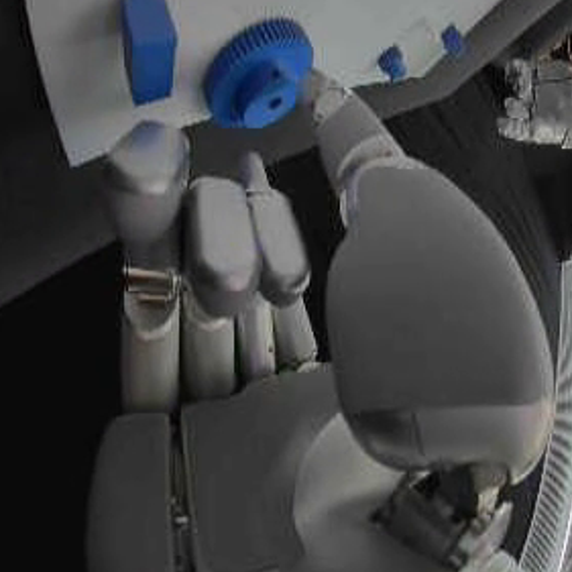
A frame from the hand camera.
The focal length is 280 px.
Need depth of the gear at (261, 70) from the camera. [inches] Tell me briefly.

About 4.5 inches.

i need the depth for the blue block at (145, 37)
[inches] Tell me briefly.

That's 2.1 inches.

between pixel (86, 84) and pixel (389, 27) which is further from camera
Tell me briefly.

The more distant is pixel (389, 27).

